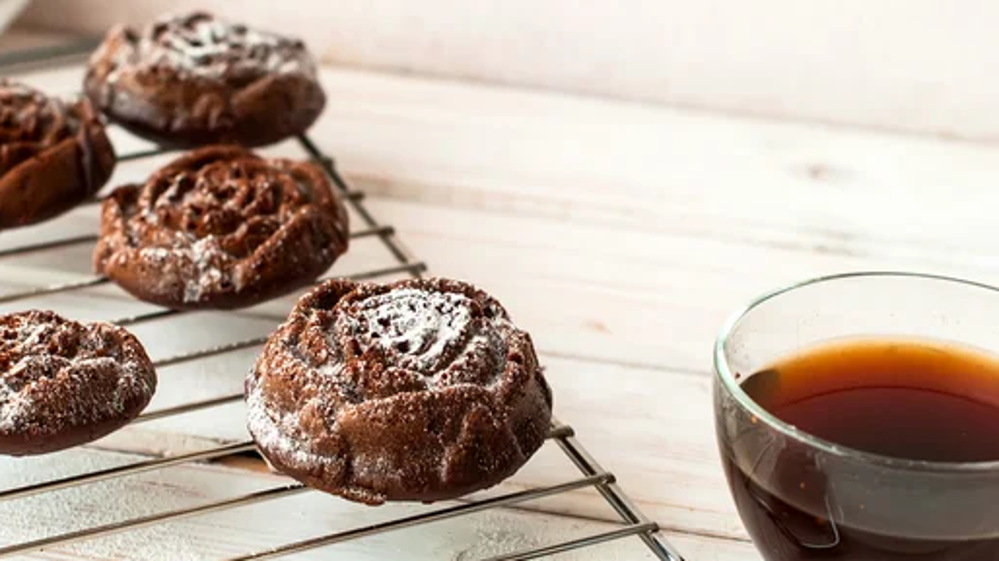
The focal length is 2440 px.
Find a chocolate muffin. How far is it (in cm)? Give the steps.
Position in the image: (397, 393)
Opposite edges: (245, 393), (549, 393)
Apparent size = 549 - 245 = 304 px
Actual size ≈ 7.5 cm
Distance = focal length * actual size / apparent size = 2440 * 7.5 / 304 = 60.2 cm
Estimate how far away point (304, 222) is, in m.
0.685
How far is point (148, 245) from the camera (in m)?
0.678
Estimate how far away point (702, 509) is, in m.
0.643
